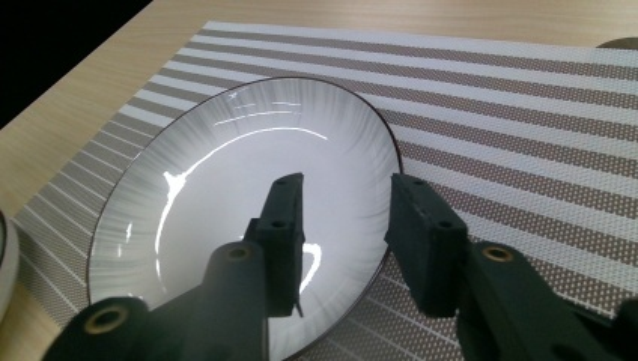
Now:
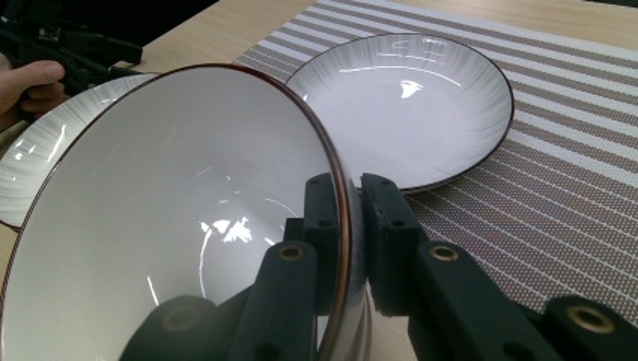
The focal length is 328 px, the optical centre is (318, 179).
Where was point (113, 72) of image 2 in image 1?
out of view
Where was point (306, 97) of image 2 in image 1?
[152, 194]
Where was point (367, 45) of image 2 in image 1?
[225, 104]
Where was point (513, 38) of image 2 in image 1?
[414, 51]
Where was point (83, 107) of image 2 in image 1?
out of view
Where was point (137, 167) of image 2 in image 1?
out of view
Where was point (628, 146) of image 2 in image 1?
[576, 204]
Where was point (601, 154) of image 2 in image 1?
[542, 222]
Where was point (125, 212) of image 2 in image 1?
out of view
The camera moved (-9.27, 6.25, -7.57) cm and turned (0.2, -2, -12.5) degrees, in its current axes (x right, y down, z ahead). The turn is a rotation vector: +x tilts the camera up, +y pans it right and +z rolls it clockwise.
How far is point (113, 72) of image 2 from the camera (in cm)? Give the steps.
In image 1: out of view, so can't triangulate
Estimated depth ≈ 34.9 cm
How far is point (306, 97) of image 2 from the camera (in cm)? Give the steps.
In image 1: (152, 194)
Lens distortion: small
With the camera's turn undone = (152, 194) rotated by (-0.2, 2, 12.5) degrees = (167, 160)
Disparity in x = 167 - 306 = -139 px
Pixels from centre = 167 - 318 = -151 px
Depth = (focal length × move right - pixels from centre × move ahead) / disparity = (328 × (-9.27) - (-151) × (-7.57)) / (-139) = (-3040.56 - 1143.07) / (-139) = -4183.63 / (-139) = 30.1 cm
